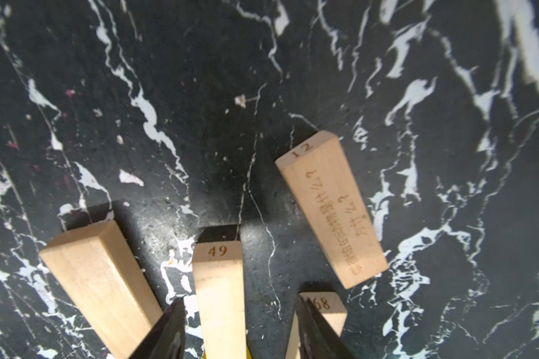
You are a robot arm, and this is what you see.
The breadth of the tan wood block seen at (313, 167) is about 1.0 inches.
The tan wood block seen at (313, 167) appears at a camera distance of 3.4 inches.
